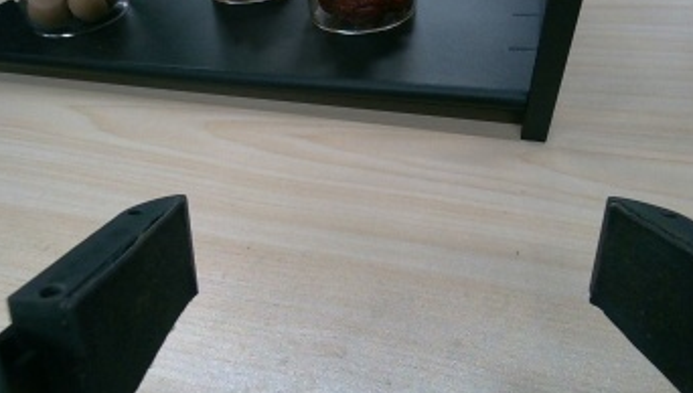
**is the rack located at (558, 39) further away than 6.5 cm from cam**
yes

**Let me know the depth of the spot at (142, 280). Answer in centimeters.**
about 7.4 cm

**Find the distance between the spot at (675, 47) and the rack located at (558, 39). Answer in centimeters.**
about 12.3 cm

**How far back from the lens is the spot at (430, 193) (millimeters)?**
about 168 mm

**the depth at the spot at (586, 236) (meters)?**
about 0.147 m

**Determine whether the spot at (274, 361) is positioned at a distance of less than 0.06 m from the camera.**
no

